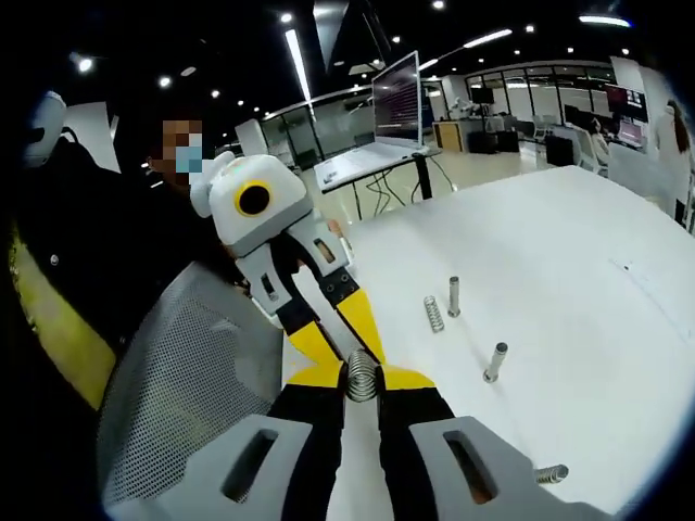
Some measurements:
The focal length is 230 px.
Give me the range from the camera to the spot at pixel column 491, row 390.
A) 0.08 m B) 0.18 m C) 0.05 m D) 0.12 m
B
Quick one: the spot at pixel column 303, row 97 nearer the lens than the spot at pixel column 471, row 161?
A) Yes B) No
B
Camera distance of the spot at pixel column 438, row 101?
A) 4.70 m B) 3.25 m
A
